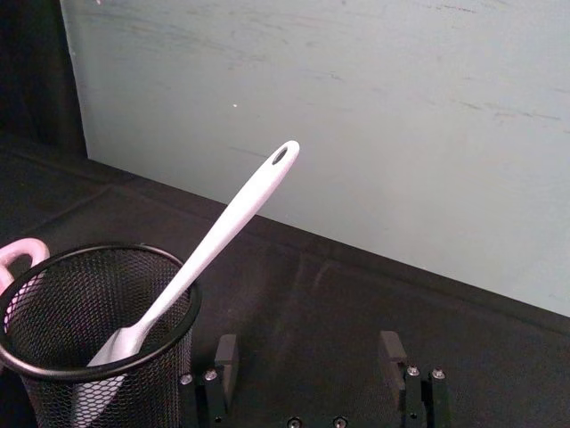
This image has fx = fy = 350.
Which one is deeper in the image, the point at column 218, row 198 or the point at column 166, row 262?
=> the point at column 218, row 198
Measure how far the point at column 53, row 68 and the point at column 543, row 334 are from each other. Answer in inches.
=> about 37.9 inches
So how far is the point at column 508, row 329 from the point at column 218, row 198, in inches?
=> about 25.1 inches
